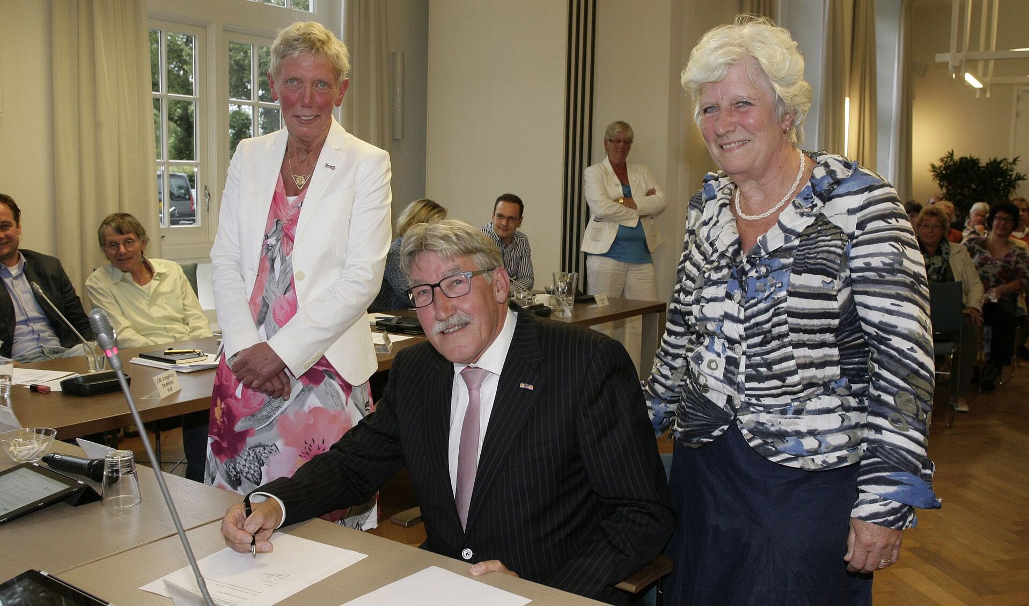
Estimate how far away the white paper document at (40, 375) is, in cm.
288.3
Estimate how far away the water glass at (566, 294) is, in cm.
485.9
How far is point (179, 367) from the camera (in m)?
3.129
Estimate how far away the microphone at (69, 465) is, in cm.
184.5
